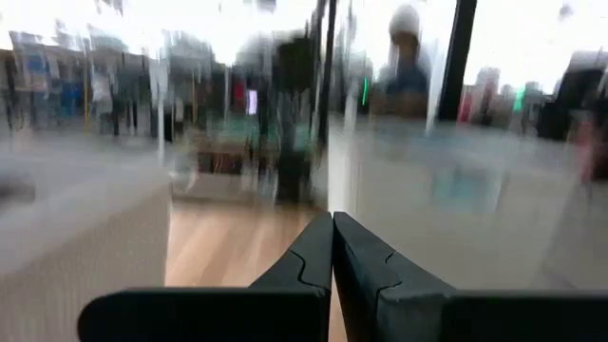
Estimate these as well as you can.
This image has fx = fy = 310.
How far away from the viewer does the surface at (374,260) sit (centimeters)? Leave out the unit.
6.9

Depth estimate for the surface at (142,189), please. Give it in centimeters. Leave out the unit.
18.5

I'd like the distance from the camera to the surface at (160,189). Give it in centimeters. Leave out the unit.
20.8

Estimate the distance that separates the surface at (142,189) and the surface at (374,260). Give it in centimeters. Leave out the unit.
16.2

Report the depth value at the surface at (50,256). Give it in centimeters. Leave out the unit.
11.3

Which is further off, the surface at (263,253) or the surface at (327,270)?
surface at (263,253)

From where this photo was taken, how far away is the surface at (457,59) (centimeters)? Leave out the unit.
69.2

